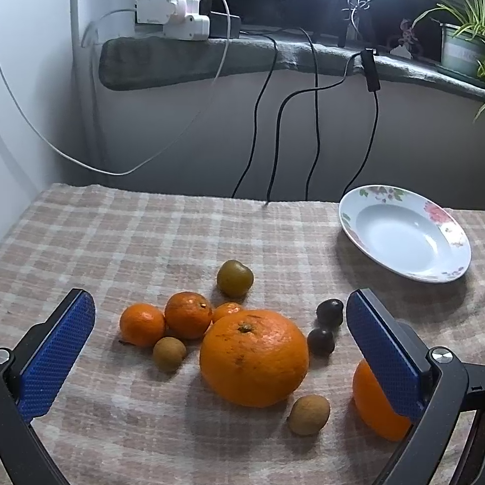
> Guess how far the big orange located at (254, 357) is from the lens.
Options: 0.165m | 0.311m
0.165m
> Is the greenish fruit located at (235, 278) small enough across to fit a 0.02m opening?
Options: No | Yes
No
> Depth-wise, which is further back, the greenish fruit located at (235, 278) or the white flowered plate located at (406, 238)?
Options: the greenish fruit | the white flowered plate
the white flowered plate
